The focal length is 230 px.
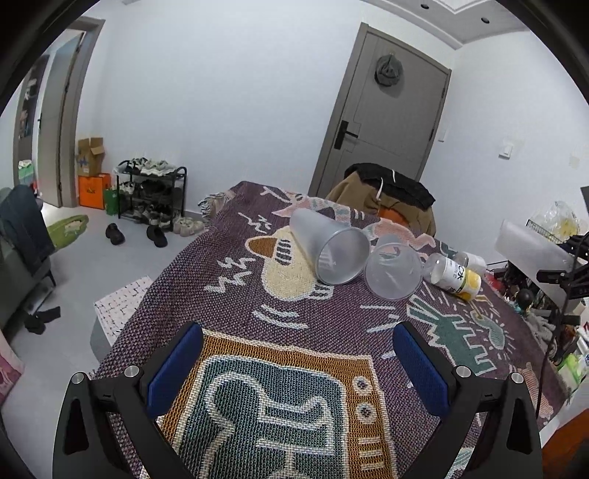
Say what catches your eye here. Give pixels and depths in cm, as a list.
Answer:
- orange bottle (454,278): 36.7 cm

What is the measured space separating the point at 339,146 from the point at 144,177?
1.575 metres

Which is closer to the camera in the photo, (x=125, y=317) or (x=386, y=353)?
(x=386, y=353)

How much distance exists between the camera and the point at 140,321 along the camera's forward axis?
0.149 meters

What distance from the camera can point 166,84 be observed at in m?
1.213

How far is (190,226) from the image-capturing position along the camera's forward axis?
1.658m

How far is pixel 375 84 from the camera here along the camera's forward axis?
129.4 cm

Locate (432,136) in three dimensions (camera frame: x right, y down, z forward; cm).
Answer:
(115.7, -101.7, 148.0)

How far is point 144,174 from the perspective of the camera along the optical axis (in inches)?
54.25

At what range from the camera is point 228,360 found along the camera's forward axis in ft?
0.562

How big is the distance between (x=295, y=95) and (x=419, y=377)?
1.783 m

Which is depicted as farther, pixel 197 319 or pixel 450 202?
pixel 450 202

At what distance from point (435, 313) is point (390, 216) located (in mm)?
894

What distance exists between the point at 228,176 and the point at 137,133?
0.992 meters

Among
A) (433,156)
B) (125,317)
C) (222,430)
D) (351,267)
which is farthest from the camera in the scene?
(433,156)

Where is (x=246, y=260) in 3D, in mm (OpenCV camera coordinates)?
(-70, 6, 308)

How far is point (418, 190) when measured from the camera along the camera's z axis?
1.048 metres

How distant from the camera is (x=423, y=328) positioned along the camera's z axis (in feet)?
0.909
